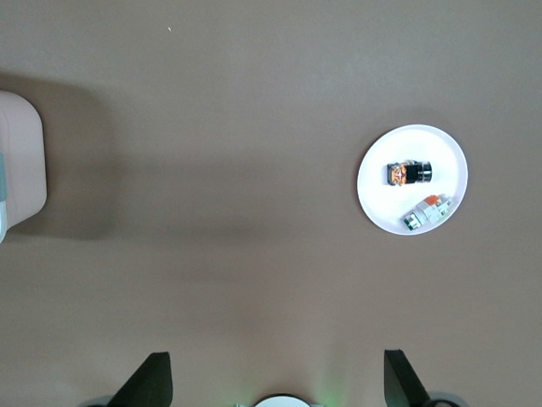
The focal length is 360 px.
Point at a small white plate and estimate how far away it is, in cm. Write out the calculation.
Location: (387, 203)
Edges: (371, 220), (452, 139)
Size in pixels = √((452 − 371)² + (220 − 139)²) = 115 px
Actual size ≈ 18.5 cm
Depth = focal length × actual size ÷ size in pixels = 360 × 18.5 ÷ 115 = 57.9 cm
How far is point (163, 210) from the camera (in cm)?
62.0
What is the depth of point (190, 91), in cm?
56.3
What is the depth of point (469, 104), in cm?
57.8
